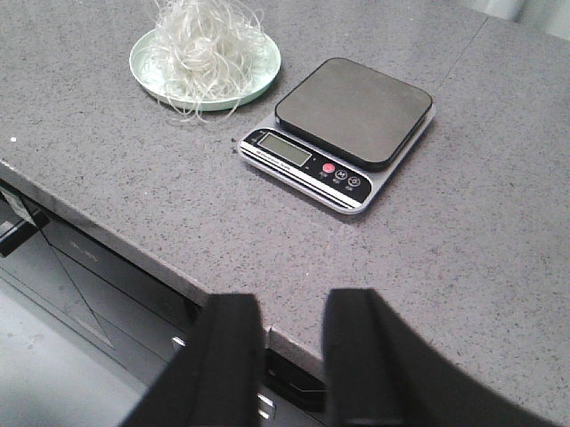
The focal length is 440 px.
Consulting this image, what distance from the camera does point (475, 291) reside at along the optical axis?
1.244 feet

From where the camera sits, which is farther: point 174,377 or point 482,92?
point 482,92

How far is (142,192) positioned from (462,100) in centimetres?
40.0

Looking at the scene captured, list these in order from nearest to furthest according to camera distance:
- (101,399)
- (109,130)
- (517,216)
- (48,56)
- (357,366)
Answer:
(357,366) → (517,216) → (109,130) → (48,56) → (101,399)

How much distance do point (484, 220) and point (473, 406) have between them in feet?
1.302

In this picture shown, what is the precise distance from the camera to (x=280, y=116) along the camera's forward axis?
45.8 centimetres

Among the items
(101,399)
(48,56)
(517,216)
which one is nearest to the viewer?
(517,216)

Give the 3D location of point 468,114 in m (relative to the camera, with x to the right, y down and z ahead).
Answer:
(0.226, -0.108, 0.536)

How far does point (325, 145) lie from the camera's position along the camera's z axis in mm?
441

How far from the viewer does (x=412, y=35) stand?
0.649 meters

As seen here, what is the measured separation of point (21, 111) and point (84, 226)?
0.171 meters

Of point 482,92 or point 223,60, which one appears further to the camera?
point 482,92

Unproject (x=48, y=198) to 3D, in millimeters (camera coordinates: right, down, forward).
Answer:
(-227, -4, 429)

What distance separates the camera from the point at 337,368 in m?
0.085

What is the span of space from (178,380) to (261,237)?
31.4 centimetres

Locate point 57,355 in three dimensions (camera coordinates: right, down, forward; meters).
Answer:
(-0.579, 0.392, 1.140)

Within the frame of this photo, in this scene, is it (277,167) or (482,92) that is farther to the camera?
(482,92)

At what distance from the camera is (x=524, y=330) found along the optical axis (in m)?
0.359

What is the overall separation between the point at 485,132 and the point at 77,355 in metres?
1.099

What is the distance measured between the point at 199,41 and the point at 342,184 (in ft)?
0.734

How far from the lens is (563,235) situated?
0.425 m

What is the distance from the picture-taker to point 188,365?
3.68 inches

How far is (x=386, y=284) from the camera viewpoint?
1.241 feet
